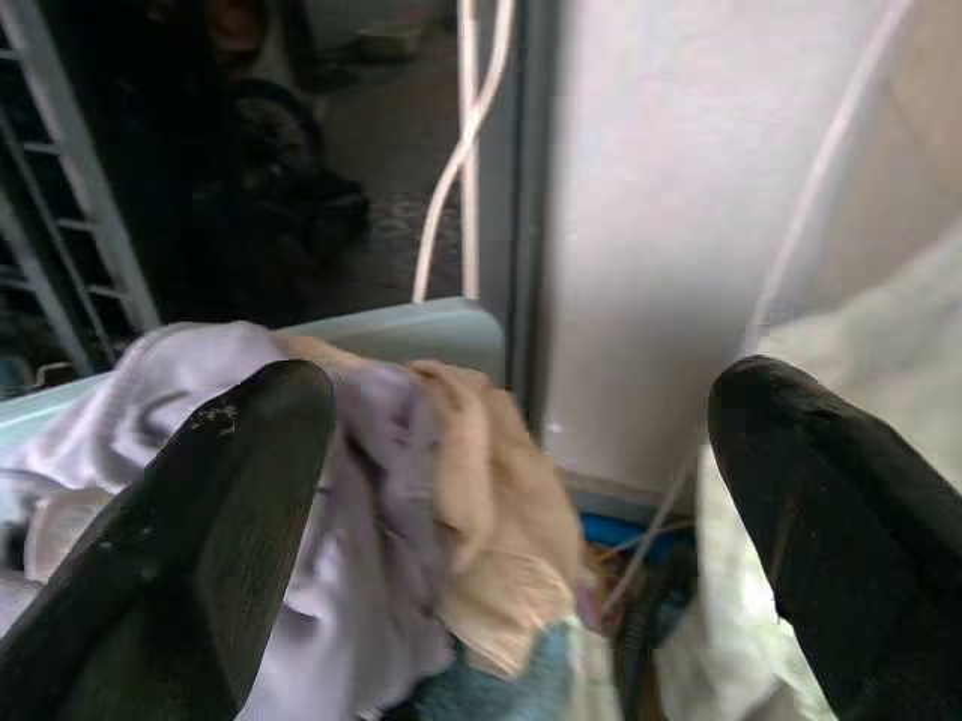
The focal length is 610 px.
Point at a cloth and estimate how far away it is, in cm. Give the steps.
Pixel: (502, 503)
Opposite edges: (486, 377), (522, 671)
Size in the image = sqrt((522 - 486)^2 + (671 - 377)^2) = 296 px
True size: about 16.6 cm
Depth = focal length * true size / size in the image = 610 * 16.6 / 296 = 34.2 cm
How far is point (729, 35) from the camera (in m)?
0.64
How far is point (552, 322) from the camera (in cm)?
90.2
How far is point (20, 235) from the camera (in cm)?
100.7
